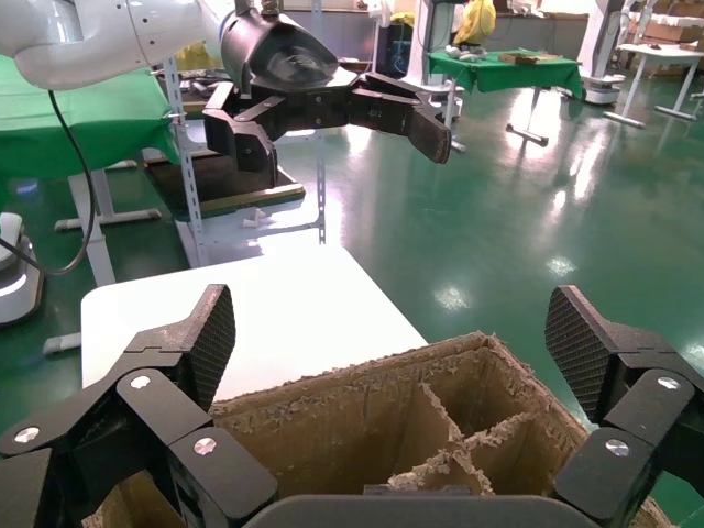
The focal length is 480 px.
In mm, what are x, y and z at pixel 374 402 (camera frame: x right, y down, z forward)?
(23, 140, 484)

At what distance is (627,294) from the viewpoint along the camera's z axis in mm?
2358

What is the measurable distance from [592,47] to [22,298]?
20.199ft

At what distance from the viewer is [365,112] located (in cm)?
34.5

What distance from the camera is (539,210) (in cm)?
307.0

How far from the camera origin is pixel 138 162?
3.120 meters

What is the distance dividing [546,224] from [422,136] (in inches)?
112.08

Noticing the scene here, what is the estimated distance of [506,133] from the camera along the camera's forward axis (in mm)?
4387

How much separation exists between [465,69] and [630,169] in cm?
155.6

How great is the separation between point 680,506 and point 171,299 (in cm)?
153.6

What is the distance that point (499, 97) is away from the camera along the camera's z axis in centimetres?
554.0

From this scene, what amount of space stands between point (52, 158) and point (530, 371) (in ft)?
4.379

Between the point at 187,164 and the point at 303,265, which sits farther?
the point at 187,164

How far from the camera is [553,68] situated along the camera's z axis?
378.8cm

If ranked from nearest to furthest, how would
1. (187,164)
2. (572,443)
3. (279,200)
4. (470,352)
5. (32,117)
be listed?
1. (572,443)
2. (470,352)
3. (32,117)
4. (187,164)
5. (279,200)

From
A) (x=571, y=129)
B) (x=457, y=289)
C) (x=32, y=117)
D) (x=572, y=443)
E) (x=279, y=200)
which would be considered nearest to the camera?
(x=572, y=443)

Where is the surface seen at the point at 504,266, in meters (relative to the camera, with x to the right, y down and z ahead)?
(0.796, 0.015, 2.493)

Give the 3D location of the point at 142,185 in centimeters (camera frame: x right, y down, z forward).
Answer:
(-126.7, -47.5, 291.7)

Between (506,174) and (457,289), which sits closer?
(457,289)

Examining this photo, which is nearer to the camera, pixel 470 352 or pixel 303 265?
pixel 470 352

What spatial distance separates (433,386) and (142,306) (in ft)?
2.257

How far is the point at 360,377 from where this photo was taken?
463 millimetres

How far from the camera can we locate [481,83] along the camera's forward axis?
11.661 ft
